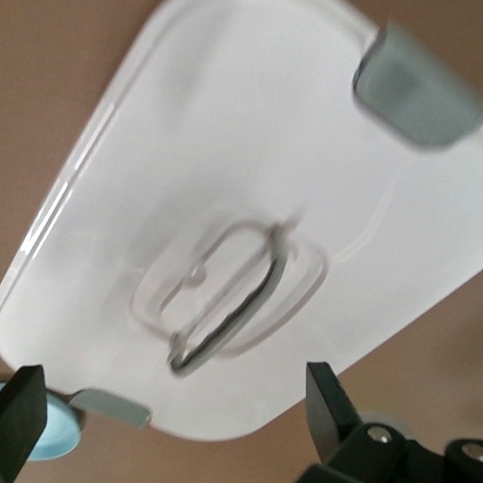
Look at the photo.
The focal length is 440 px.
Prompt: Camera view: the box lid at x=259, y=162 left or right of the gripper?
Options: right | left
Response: right

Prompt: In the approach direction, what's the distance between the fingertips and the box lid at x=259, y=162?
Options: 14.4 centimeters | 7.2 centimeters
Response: 7.2 centimeters

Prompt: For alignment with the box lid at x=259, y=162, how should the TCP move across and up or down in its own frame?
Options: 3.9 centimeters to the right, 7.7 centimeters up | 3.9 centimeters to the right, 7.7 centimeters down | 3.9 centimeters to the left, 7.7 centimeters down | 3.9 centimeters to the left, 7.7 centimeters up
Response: 3.9 centimeters to the right, 7.7 centimeters up

